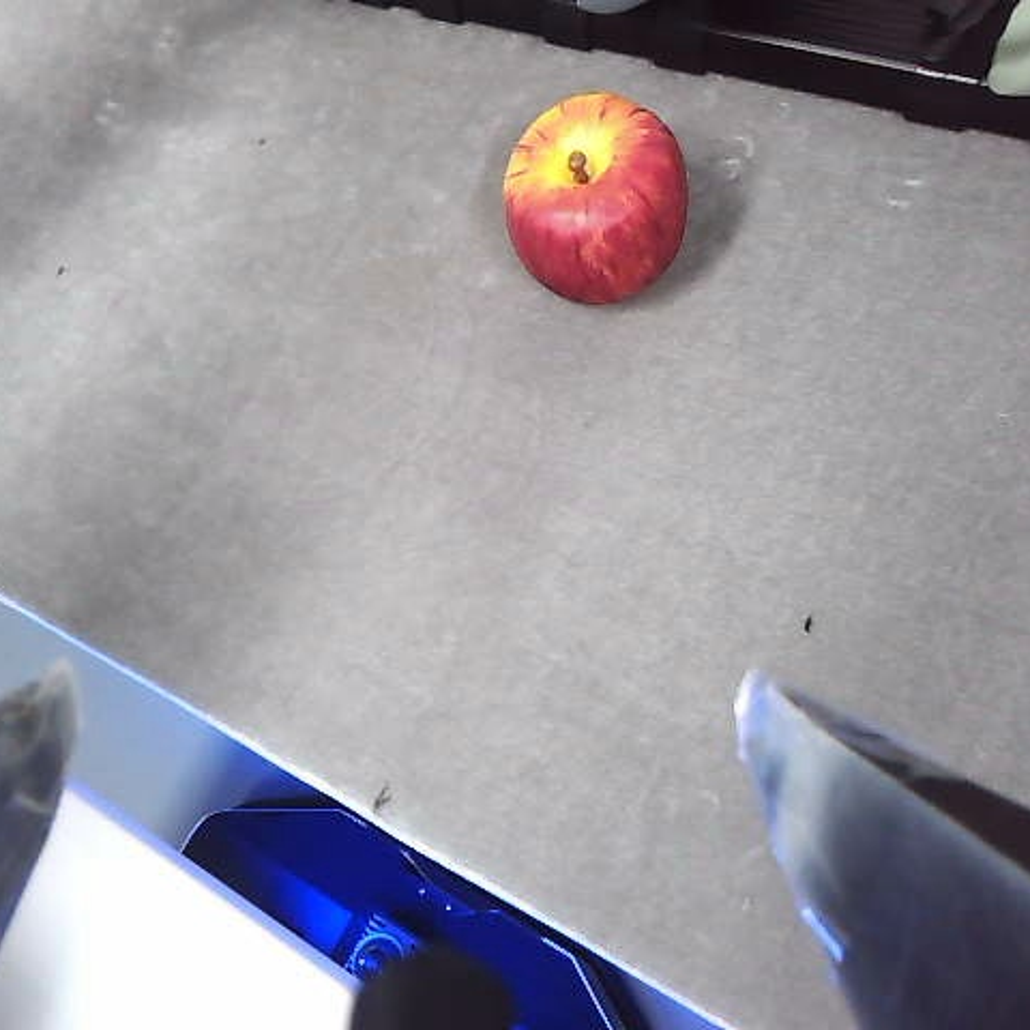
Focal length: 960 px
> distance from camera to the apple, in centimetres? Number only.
34.8
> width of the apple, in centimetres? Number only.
6.8
